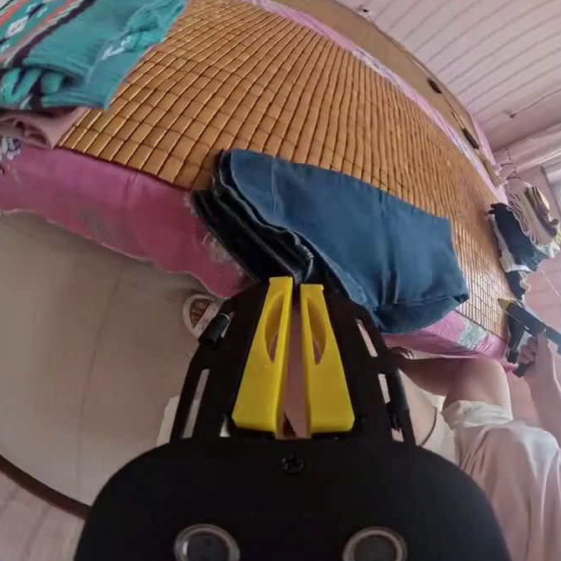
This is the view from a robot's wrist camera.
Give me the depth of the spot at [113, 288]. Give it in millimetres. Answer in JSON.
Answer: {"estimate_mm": 782}
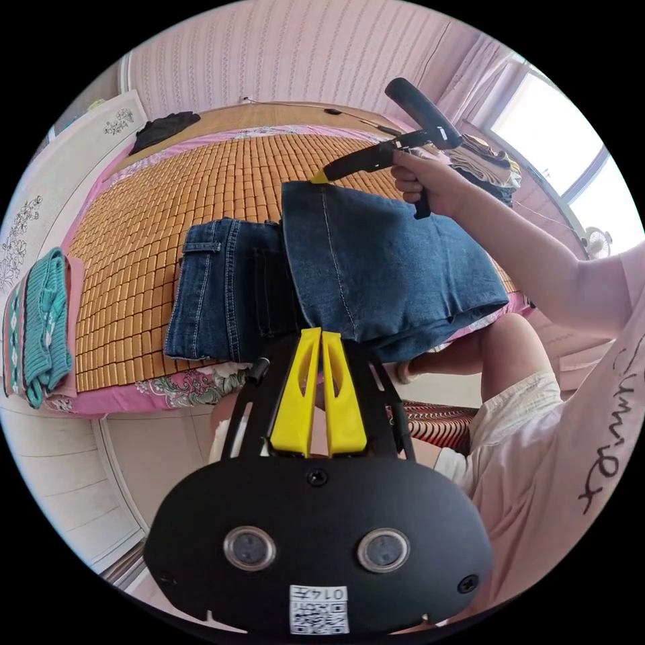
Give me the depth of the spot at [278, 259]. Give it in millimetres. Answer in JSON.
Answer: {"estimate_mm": 312}
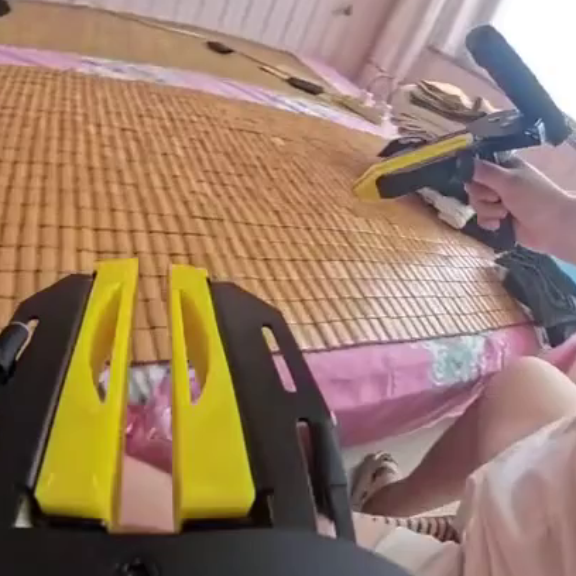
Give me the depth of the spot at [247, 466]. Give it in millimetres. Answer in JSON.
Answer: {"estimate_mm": 71}
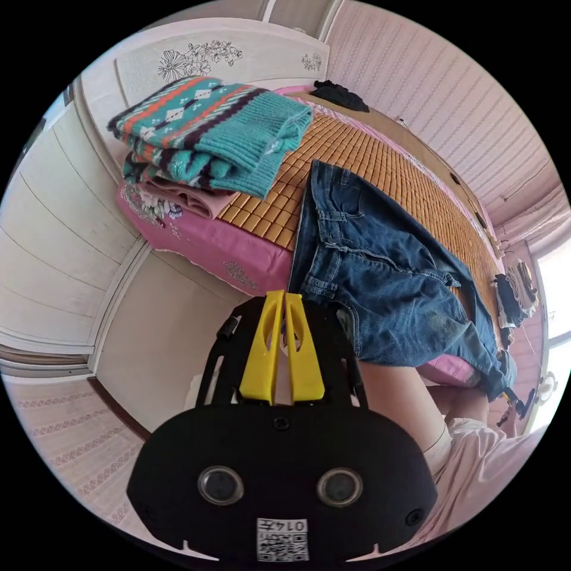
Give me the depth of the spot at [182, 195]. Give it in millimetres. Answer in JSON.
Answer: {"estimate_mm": 332}
